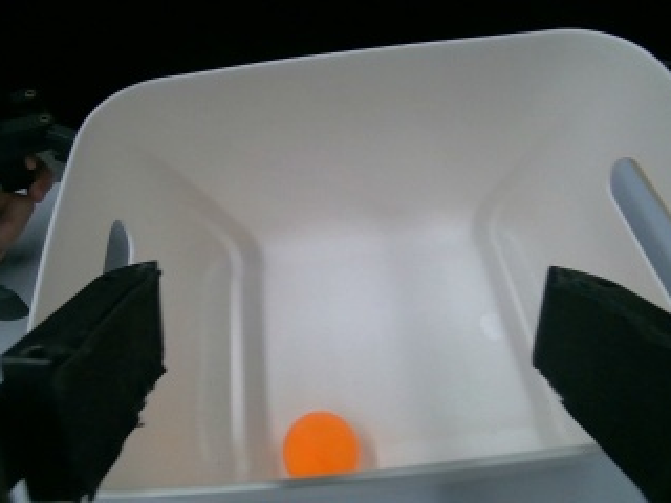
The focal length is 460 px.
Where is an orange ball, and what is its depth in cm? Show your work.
Location: (321, 447)
Opposite edges: (283, 446), (358, 440)
Size in pixels = √((358 - 283)² + (446 - 440)²) = 75 px
True size ≈ 4.2 cm
Depth = focal length × true size / size in pixels = 460 × 4.2 / 75 = 25.8 cm
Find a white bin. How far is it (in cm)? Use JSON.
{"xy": [355, 193], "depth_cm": 30.3}
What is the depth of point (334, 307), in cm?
31.1
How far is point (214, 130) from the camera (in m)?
0.245
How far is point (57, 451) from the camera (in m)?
0.061
